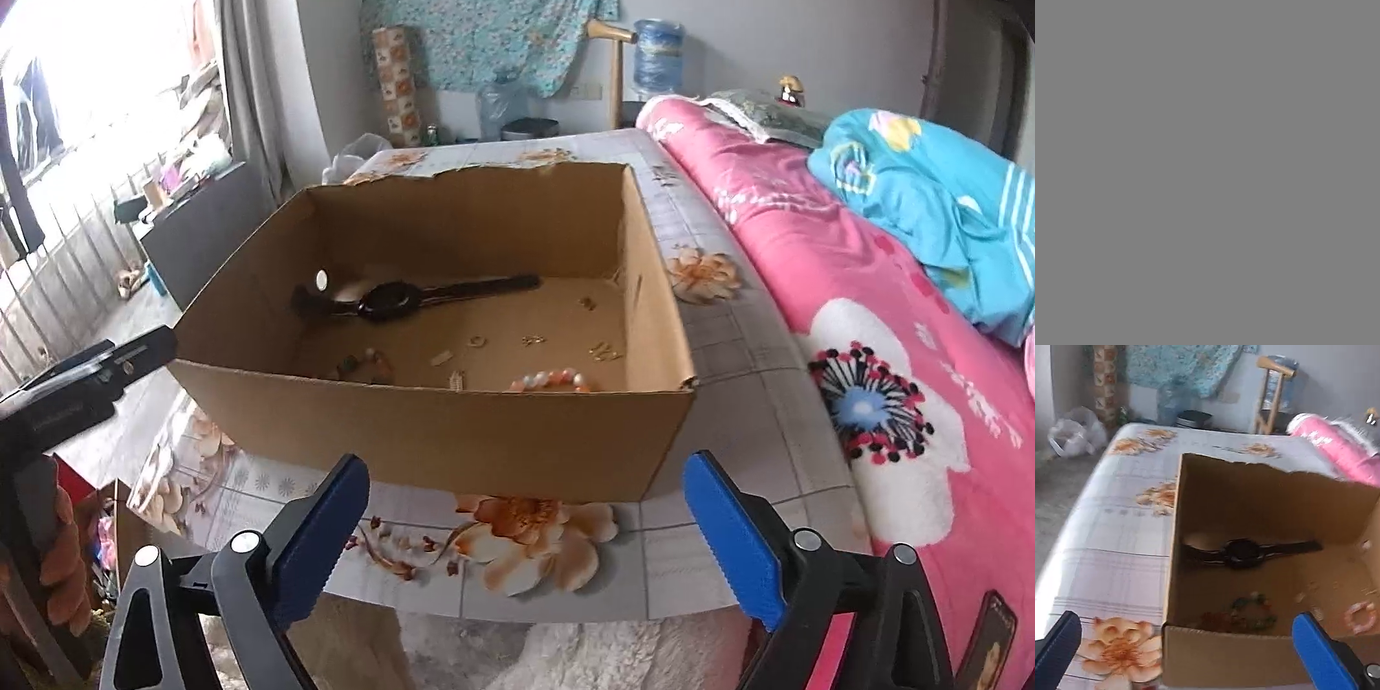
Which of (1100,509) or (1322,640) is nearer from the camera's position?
(1322,640)

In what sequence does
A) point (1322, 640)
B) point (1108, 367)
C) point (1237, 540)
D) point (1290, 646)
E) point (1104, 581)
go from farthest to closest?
point (1108, 367) → point (1237, 540) → point (1104, 581) → point (1290, 646) → point (1322, 640)

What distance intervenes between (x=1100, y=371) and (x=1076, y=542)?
1822 millimetres

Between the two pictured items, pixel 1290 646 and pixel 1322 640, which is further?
pixel 1290 646

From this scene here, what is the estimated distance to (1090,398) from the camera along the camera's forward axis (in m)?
1.799

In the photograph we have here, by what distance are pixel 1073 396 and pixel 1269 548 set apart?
1926 millimetres

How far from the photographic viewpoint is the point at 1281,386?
975 mm

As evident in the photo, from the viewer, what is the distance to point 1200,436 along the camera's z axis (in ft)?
2.242

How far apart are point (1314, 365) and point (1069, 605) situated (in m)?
2.306

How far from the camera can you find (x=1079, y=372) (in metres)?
1.624

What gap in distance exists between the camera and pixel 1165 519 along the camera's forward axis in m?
0.369

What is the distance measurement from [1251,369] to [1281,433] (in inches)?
44.56

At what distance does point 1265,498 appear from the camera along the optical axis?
0.325 meters

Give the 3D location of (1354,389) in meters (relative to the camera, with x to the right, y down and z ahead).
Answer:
(1.310, -1.153, 1.852)

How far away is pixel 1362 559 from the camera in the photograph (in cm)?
35.7

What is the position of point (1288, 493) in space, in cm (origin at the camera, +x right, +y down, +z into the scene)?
(10.3, -3.1, 32.3)

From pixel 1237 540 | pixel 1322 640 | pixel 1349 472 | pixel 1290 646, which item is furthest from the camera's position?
pixel 1349 472

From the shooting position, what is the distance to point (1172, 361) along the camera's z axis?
1.785 meters

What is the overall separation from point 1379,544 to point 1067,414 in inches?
72.91

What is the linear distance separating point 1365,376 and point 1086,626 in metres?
2.565

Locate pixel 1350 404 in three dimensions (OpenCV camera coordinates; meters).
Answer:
(1.293, -1.031, 1.945)

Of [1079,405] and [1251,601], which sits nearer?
[1251,601]

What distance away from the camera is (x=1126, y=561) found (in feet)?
0.963
